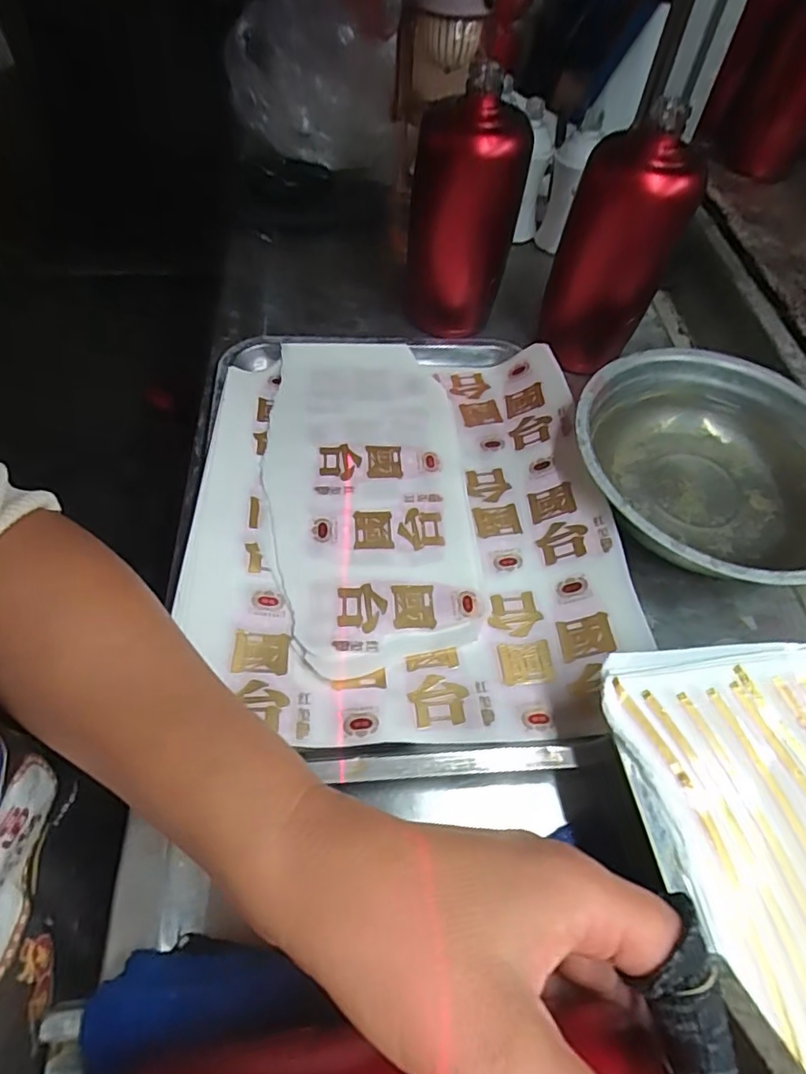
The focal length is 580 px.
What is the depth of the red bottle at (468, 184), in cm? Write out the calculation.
Opposite edges: (487, 63), (449, 338)
True size ≈ 21.8 cm
Apparent size = √((487 - 449)² + (338 - 63)²) = 278 px
Depth = focal length × true size / apparent size = 580 × 21.8 / 278 = 45.5 cm
